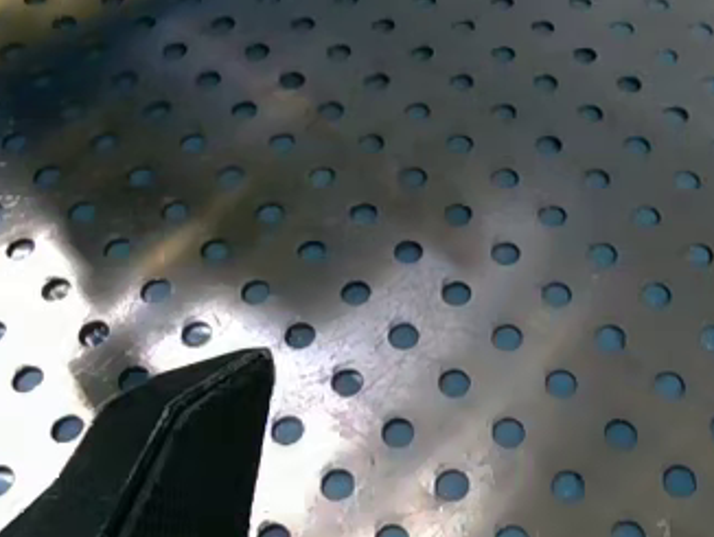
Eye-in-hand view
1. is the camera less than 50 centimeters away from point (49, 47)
Yes
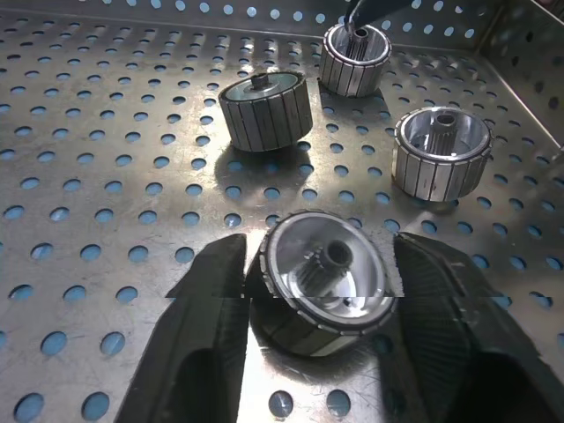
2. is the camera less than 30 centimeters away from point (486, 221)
Yes
